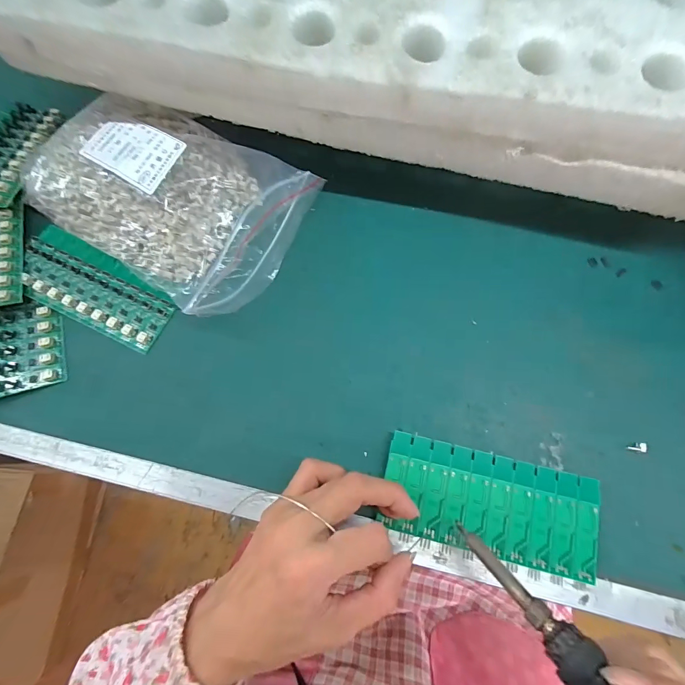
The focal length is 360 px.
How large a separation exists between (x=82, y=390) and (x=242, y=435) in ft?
0.431

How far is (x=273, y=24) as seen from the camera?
0.225 meters

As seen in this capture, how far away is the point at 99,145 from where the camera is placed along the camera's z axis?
294 mm

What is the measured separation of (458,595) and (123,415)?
0.350 meters

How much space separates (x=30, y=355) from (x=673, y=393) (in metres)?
0.494

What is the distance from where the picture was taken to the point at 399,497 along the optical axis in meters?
0.211

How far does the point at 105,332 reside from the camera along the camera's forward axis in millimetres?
285

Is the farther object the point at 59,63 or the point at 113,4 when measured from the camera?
the point at 59,63

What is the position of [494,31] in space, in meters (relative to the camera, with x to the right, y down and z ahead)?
(0.091, -0.187, 0.214)

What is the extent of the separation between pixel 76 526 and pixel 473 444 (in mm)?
1031

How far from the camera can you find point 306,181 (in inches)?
12.09

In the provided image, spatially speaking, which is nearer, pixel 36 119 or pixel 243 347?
pixel 243 347

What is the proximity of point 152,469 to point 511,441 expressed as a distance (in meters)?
0.258

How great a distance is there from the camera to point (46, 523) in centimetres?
72.5

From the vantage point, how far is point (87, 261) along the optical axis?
301 mm

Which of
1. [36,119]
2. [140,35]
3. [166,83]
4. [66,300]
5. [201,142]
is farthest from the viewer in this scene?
[36,119]

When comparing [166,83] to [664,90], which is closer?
[664,90]

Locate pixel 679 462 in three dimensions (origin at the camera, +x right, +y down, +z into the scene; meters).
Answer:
(0.236, 0.084, 0.249)

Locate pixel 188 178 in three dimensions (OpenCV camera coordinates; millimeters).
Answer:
(-136, -145, 315)

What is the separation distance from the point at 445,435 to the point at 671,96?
24.0 centimetres

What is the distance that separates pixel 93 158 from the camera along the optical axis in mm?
292

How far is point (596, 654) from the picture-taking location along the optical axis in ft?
0.527

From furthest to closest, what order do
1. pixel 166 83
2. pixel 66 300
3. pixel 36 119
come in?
pixel 36 119
pixel 66 300
pixel 166 83
